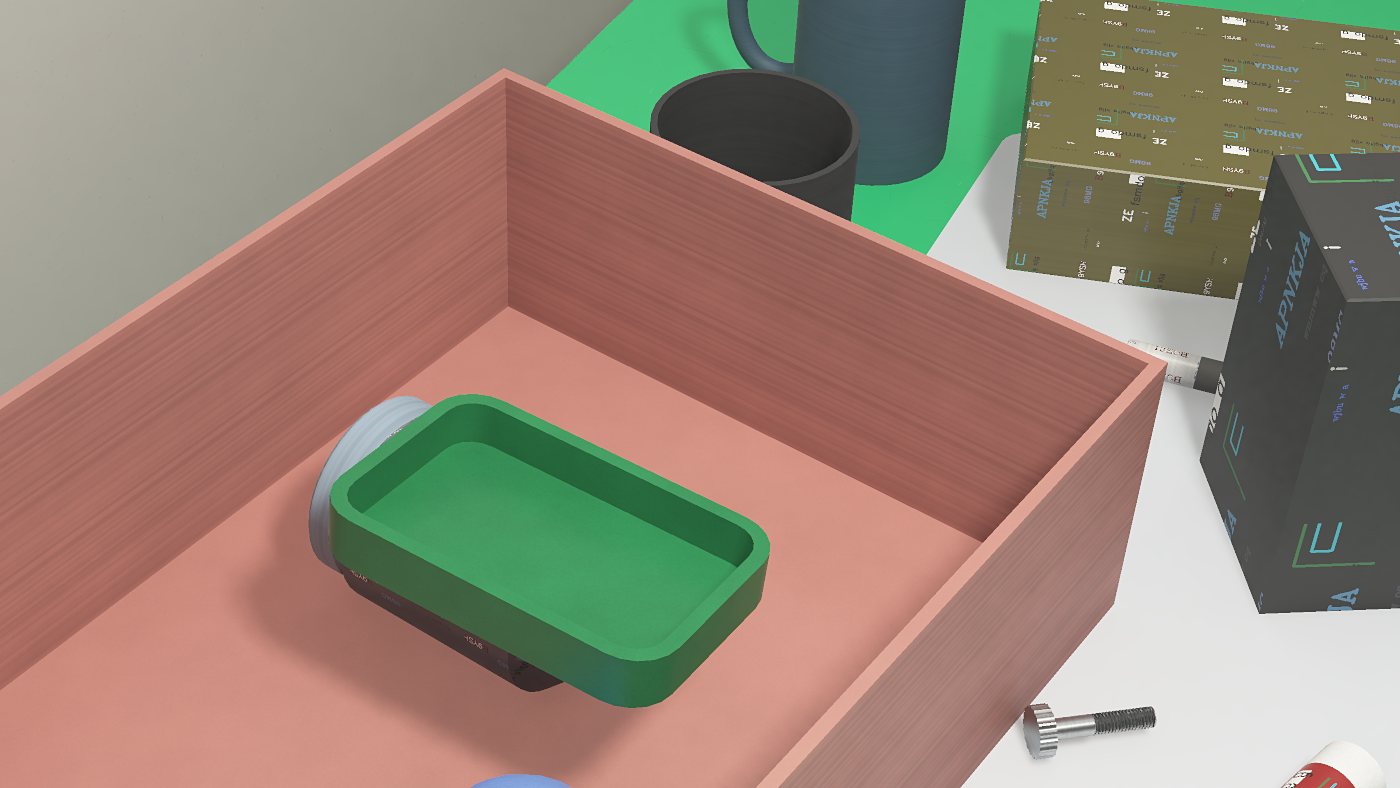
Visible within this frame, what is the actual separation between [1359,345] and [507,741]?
32.8 centimetres

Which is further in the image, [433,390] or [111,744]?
[433,390]

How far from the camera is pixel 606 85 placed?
3.804ft

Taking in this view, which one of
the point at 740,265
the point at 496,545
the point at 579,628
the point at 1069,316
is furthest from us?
the point at 1069,316

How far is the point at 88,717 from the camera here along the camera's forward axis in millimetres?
824

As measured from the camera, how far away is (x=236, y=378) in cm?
87.2

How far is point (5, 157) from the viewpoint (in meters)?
1.138

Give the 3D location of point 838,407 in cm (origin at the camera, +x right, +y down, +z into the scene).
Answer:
(5.5, 0.5, 92.2)

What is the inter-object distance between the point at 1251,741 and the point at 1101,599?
76 mm

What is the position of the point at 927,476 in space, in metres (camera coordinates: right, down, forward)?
(0.089, 0.032, 0.912)

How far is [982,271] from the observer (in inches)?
41.49

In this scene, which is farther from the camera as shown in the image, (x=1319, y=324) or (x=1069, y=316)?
(x=1069, y=316)

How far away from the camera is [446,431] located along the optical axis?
814 mm

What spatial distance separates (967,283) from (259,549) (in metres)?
0.287

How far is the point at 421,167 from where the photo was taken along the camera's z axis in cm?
91.6

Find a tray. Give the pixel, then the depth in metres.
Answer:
(550,548), 0.782 metres

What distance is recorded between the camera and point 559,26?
168.1 cm

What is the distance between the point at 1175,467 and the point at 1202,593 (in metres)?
0.073
